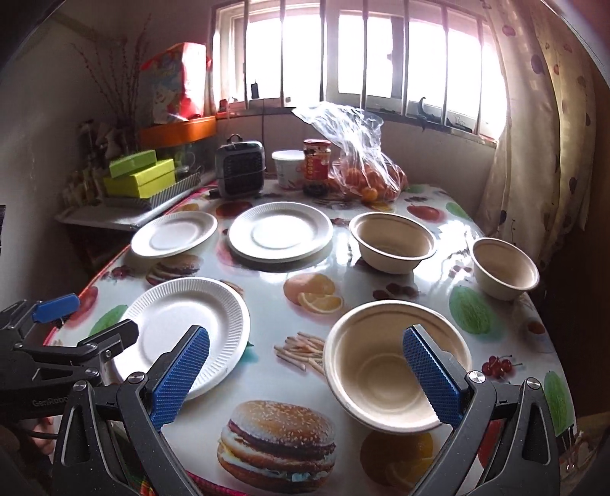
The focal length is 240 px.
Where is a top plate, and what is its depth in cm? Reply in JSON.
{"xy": [174, 233], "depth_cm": 40.2}
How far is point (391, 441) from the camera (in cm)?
14.2
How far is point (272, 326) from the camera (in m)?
0.25
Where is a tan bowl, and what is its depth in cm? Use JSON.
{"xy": [395, 243], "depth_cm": 36.1}
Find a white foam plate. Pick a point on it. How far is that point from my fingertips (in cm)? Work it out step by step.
Where the fingertips would meet: at (306, 324), depth ≈ 12.9 cm
White foam plate: at (280, 231), depth ≈ 40.0 cm
Forward = object depth − fingertip depth = 40.0 − 12.9 = 27.1 cm
Right of the fingertips ≈ -4.2 cm
Down from the fingertips ≈ -8.5 cm
Straight-line distance = √(forward² + right² + down²) = √(27.1² + (-4.2)² + (-8.5)²) = 28.7 cm
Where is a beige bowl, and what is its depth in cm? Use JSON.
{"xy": [369, 376], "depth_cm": 19.8}
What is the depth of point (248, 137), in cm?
76.7
